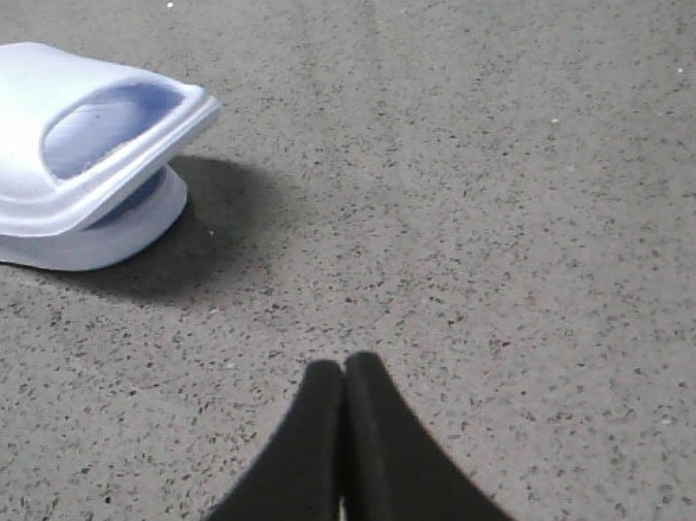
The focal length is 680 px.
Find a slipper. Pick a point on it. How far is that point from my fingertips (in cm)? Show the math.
Where the fingertips would meet: at (349, 407), depth ≈ 11.7 cm
Slipper: at (29, 139), depth ≈ 26.5 cm
Forward = object depth - fingertip depth = 26.5 - 11.7 = 14.8 cm
Right of the fingertips ≈ -12.3 cm
Down from the fingertips ≈ -6.4 cm
Total distance = √(forward² + right² + down²) = √(14.8² + (-12.3)² + (-6.4)²) = 20.3 cm
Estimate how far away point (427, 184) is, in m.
0.334
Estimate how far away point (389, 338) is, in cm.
26.8
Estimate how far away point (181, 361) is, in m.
0.280
